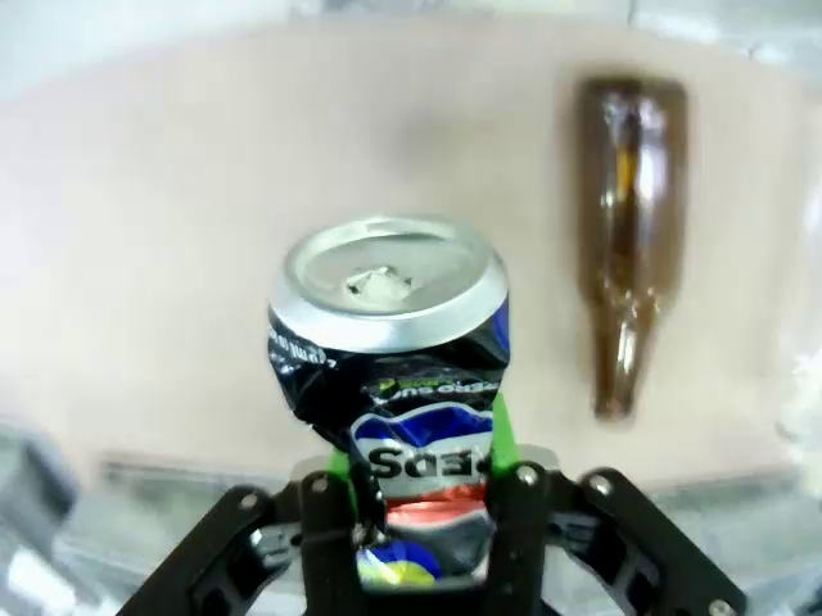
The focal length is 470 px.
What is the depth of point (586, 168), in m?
0.194
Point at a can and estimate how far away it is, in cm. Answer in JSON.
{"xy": [389, 347], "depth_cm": 9.3}
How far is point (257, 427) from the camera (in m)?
0.315
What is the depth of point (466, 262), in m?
0.105
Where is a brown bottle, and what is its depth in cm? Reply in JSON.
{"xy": [632, 118], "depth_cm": 16.7}
